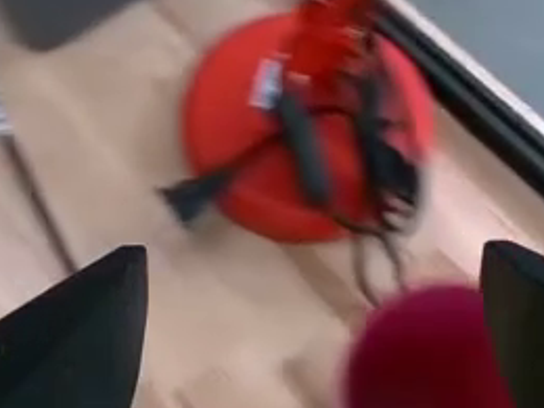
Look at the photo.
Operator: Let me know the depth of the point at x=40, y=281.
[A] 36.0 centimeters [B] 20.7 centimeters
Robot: A
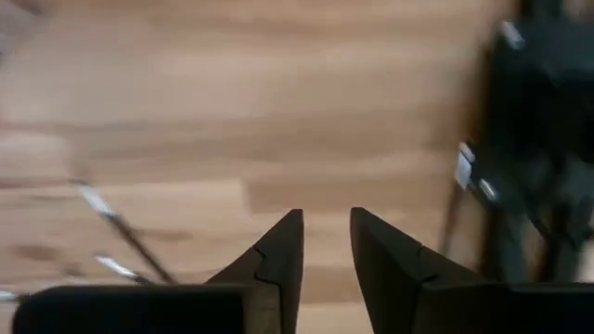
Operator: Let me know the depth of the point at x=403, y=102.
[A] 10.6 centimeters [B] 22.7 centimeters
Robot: B
